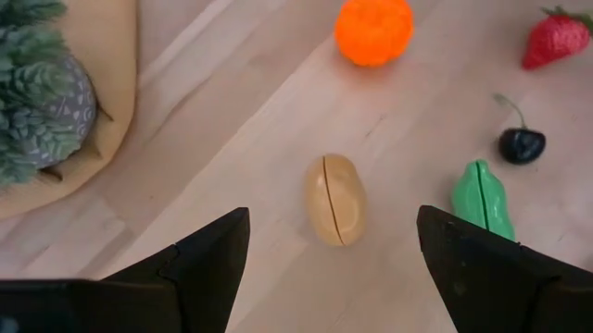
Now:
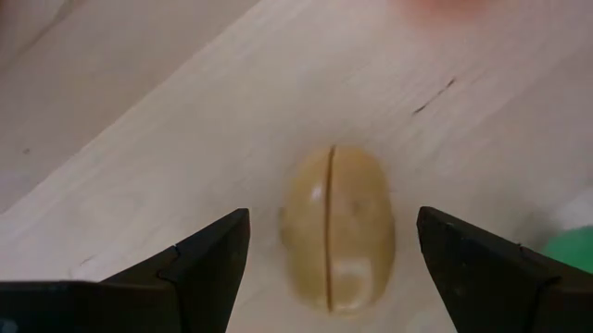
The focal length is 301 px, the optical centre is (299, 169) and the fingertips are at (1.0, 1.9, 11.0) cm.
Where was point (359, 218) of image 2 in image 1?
[341, 182]
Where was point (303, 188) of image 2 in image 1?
[312, 179]
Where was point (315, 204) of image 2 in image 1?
[321, 186]
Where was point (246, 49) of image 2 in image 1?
[270, 118]
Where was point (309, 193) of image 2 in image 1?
[316, 182]
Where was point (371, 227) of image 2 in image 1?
[350, 185]
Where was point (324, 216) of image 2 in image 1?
[326, 189]
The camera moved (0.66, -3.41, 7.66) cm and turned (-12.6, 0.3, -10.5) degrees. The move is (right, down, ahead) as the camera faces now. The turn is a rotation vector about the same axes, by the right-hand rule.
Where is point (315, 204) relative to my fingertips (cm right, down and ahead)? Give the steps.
Match in image 1: (321, 186)
Lens distortion: small
With the camera's turn undone = (321, 186) rotated by (12.6, -0.3, 10.5) degrees = (322, 123)
Shift in y = 123 - 204 = -81 px
Pixels from centre = 123 - 169 = -46 px
Depth = (focal length × move down - pixels from centre × move ahead) / shift = (301 × (-3.41) - (-46) × 7.66) / (-81) = (-1026.41 - (-352.36)) / (-81) = -674.05 / (-81) = 8.3 cm
Right of the camera = (x - centre x) × depth / focal length = (315 - 299) × 8.3 / 301 = 0.4 cm
Down from the camera = (y - centre y) × depth / focal length = (204 - 169) × 8.3 / 301 = 1.0 cm
Offset = (right, down, depth) - fingertips = (0.4, 1.0, 8.3) - (1.0, 1.9, 11.0) = (-0.6, -0.9, -2.7) cm
Between the fingers? maybe
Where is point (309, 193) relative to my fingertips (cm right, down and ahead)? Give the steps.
Match in image 1: (316, 182)
Lens distortion: small
With the camera's turn undone = (316, 182) rotated by (12.6, -0.3, 10.5) degrees = (318, 118)
Shift in y = 118 - 193 = -75 px
Pixels from centre = 118 - 169 = -51 px
Depth = (focal length × move down - pixels from centre × move ahead) / shift = (301 × (-3.41) - (-51) × 7.66) / (-75) = (-1026.41 - (-390.66)) / (-75) = -635.75 / (-75) = 8.5 cm
Right of the camera = (x - centre x) × depth / focal length = (309 - 299) × 8.5 / 301 = 0.3 cm
Down from the camera = (y - centre y) × depth / focal length = (193 - 169) × 8.5 / 301 = 0.7 cm
Offset = (right, down, depth) - fingertips = (0.3, 0.7, 8.5) - (1.0, 1.9, 11.0) = (-0.7, -1.2, -2.5) cm
Between the fingers? no
